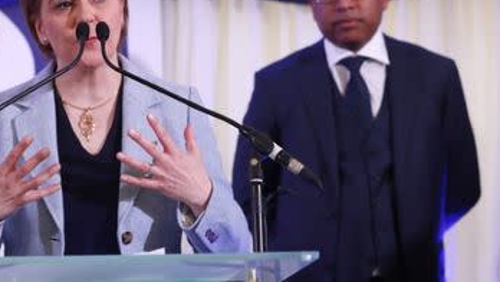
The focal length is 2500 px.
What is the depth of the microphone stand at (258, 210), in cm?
521.5
